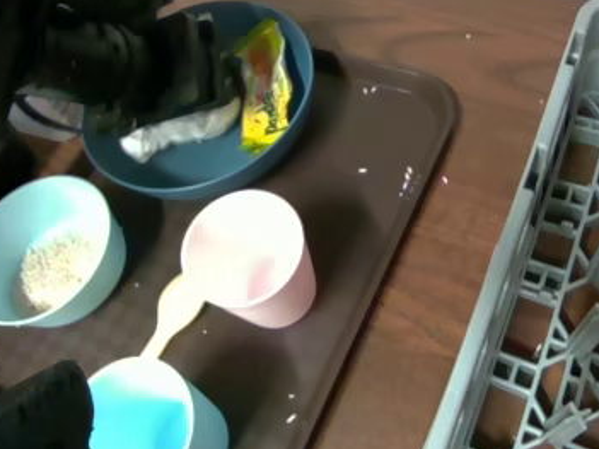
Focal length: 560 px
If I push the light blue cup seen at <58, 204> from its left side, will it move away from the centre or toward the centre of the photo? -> toward the centre
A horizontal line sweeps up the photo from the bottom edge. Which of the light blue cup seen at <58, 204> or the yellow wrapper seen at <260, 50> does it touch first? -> the light blue cup
